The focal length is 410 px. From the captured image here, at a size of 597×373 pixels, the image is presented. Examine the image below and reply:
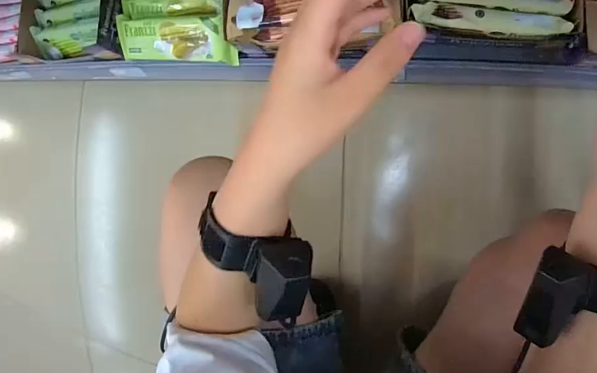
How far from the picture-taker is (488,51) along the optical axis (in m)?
0.466

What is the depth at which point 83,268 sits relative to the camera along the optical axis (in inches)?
110.80

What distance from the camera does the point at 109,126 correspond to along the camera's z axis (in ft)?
6.446

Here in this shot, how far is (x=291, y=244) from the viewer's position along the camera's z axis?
0.256 meters

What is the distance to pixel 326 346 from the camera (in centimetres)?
44.2

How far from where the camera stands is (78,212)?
98.12 inches

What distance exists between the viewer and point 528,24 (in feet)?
1.265

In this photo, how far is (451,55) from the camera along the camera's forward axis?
48.5 cm

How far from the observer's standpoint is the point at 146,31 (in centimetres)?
53.3

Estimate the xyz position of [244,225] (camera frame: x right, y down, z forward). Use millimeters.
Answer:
(-35, 25, 261)
